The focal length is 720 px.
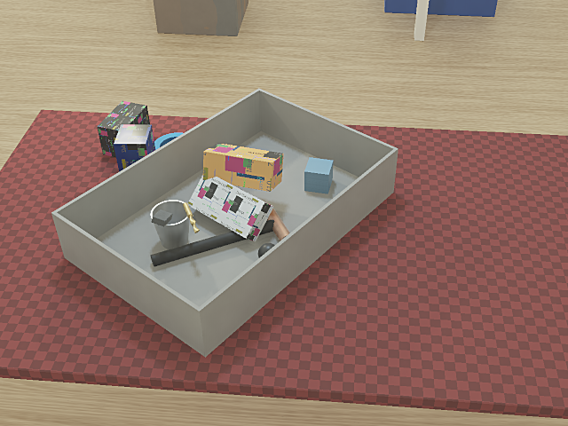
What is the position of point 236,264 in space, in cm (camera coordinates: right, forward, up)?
(-9.5, 144.4, -10.4)

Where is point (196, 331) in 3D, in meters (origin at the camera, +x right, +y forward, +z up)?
(-0.150, 1.241, -0.204)

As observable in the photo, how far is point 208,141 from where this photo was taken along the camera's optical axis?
5.455 ft

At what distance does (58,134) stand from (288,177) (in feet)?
1.989

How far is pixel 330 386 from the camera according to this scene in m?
1.220

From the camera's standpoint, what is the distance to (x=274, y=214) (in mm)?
1521

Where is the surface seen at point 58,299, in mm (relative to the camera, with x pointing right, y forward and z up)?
(-430, 1383, -165)

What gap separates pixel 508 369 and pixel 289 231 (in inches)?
20.68

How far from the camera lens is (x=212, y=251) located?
1.474 meters

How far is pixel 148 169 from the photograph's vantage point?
1545mm

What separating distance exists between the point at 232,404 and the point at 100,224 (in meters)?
0.844

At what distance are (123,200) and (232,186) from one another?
234mm

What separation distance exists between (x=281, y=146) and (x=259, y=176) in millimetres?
277

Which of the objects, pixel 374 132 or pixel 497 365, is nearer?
pixel 497 365

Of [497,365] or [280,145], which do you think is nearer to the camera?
[497,365]

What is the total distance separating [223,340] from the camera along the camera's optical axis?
129.6 cm

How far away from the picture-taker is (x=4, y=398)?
2142 millimetres

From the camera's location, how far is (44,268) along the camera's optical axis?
1448mm

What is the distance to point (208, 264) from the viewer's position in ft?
4.747

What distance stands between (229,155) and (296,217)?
0.651 ft
